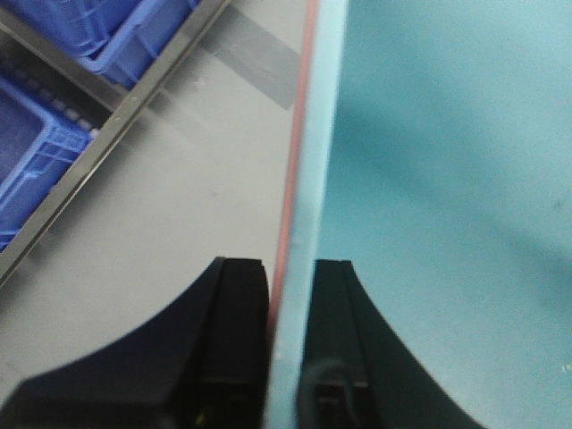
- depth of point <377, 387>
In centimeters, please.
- 6.6 cm
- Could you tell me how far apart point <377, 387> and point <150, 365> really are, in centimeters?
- 3.4 cm
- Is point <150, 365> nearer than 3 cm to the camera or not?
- Nope
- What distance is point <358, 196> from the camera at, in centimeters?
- 20.9 cm
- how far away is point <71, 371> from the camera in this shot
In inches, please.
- 2.5 in
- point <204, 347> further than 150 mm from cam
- Nope
